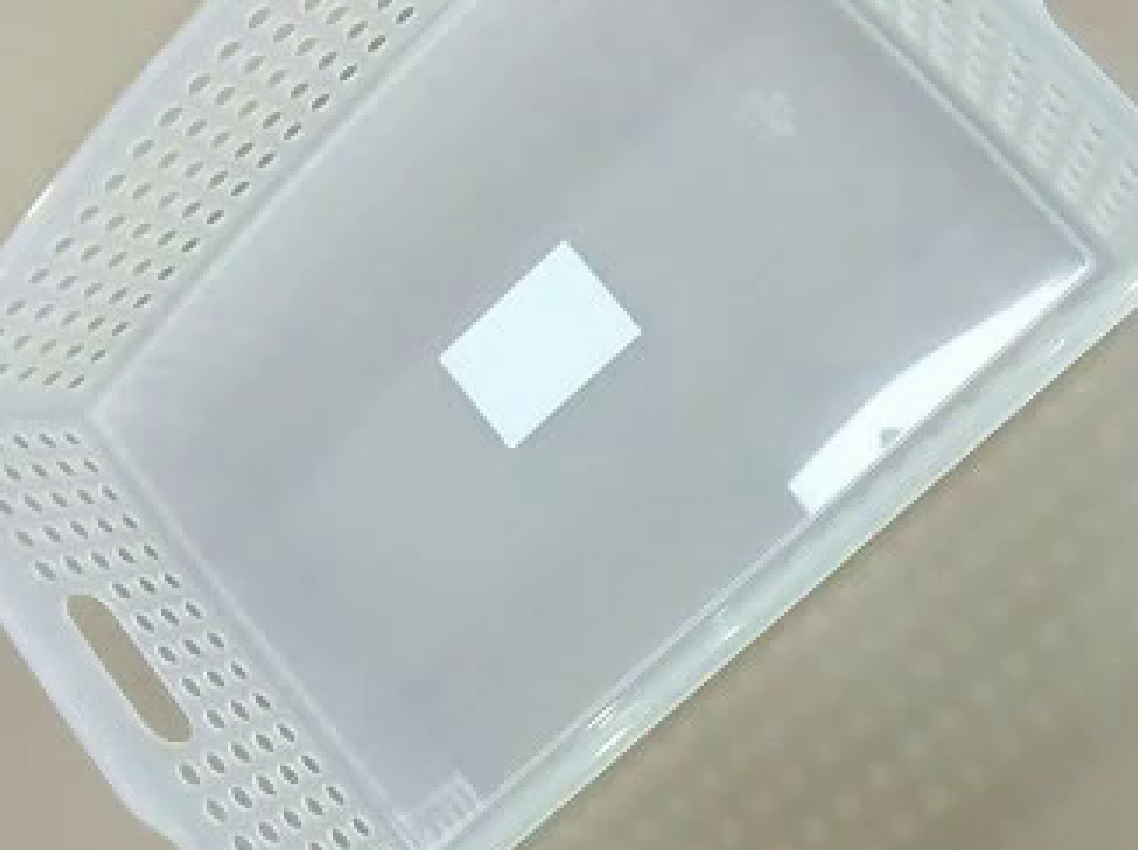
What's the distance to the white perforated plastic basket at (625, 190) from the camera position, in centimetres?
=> 34.0 cm, roughly.
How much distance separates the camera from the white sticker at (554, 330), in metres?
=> Its depth is about 0.347 m.
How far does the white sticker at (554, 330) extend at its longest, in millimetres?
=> Best guess, 49 mm.
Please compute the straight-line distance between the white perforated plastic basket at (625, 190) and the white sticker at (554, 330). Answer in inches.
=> roughly 1.7 in
